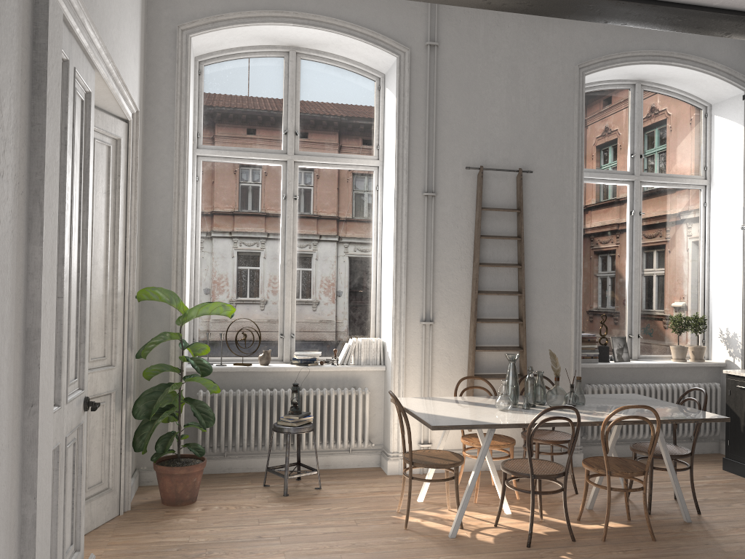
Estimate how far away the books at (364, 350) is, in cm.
609.0
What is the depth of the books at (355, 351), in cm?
607.6
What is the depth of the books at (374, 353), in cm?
608.8
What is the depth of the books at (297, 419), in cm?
537.3
